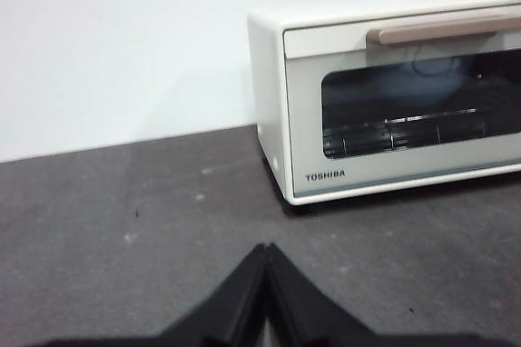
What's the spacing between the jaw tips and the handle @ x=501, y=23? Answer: 34.1 centimeters
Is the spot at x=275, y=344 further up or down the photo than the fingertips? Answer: down
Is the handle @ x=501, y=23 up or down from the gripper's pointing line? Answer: up
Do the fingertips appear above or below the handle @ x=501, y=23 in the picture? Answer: below
